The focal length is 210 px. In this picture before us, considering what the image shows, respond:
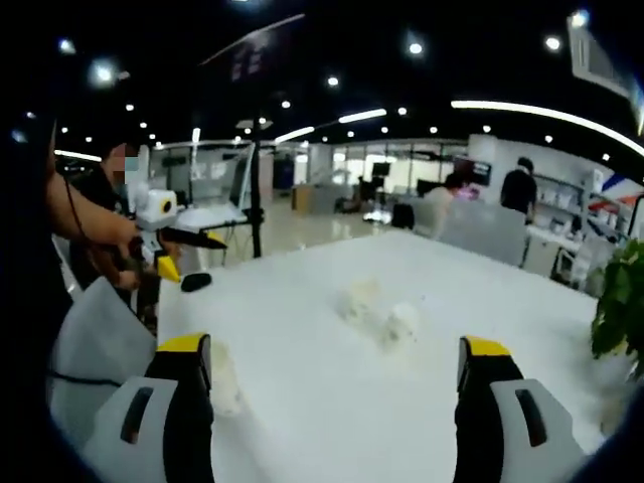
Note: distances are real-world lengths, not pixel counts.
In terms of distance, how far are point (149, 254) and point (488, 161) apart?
5.390m

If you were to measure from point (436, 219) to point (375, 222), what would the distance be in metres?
3.379

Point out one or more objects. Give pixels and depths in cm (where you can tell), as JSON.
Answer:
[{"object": "tripod pole", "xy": [257, 191], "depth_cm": 80.0}, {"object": "potted green plant", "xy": [622, 302]}]

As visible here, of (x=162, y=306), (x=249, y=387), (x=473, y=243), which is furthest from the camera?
(x=473, y=243)

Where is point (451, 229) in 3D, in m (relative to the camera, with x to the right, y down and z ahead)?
(0.635, -0.079, 1.019)

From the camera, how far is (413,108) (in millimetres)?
3560

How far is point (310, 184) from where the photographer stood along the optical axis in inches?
222.47

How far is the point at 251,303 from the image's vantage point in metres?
0.467

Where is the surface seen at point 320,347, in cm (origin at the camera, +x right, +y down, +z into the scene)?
(-2.2, 18.5, 35.2)

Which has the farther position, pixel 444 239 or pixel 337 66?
pixel 337 66

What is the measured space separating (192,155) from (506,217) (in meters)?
7.037

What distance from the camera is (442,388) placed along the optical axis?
0.248m

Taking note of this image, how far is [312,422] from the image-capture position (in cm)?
20.7

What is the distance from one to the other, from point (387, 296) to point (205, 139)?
6.881 m

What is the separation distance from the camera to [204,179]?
5381 mm

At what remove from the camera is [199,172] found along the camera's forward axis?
525.1 cm

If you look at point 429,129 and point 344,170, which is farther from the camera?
point 344,170

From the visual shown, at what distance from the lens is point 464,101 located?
233.3 cm
